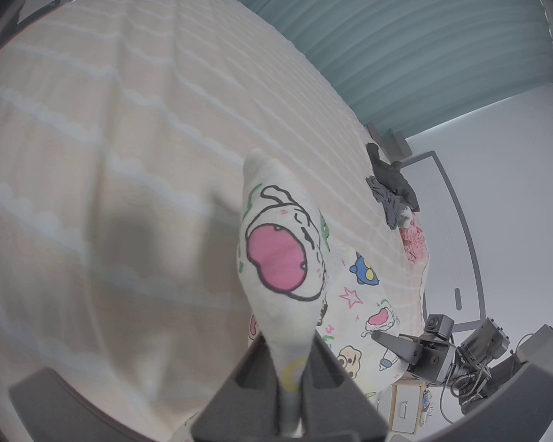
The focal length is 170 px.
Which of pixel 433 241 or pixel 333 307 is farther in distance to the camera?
pixel 433 241

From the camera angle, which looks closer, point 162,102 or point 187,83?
point 162,102

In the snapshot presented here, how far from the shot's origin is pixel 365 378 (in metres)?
0.138

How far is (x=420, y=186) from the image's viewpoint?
1188 mm

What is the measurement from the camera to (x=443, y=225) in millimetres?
959

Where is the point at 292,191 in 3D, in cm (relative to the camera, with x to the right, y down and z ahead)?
(0.7, -1.3, 7.7)

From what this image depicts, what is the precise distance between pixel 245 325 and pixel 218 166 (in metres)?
0.164

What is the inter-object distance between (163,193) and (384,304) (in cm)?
26.1

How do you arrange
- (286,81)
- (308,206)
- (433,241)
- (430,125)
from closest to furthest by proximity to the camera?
(308,206), (286,81), (433,241), (430,125)

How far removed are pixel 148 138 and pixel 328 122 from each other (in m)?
0.541

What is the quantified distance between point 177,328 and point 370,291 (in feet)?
0.652

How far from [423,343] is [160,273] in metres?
0.320

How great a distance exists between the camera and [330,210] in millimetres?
323

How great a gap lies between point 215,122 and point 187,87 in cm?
6.6

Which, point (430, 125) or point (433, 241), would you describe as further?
point (430, 125)

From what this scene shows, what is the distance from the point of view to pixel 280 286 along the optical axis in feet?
0.179

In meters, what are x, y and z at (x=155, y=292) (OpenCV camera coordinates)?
(-0.089, 0.051, 0.108)

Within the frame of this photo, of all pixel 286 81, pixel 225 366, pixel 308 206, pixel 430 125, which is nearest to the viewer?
pixel 308 206

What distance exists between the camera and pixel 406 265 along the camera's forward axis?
680 millimetres

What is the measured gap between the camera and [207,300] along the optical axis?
0.130 m

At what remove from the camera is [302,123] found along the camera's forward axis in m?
0.373

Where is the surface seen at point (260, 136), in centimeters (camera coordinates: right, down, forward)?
(-2.5, -12.7, 25.0)

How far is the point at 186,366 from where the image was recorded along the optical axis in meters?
0.099
